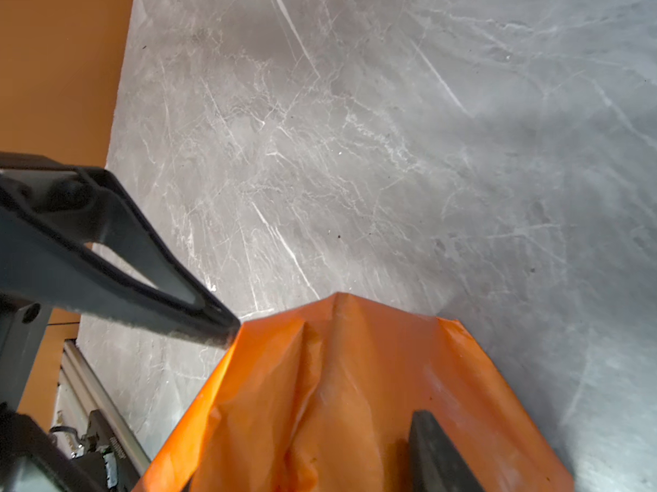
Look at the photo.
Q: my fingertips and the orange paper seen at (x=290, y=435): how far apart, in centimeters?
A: My estimate: 2.0 cm.
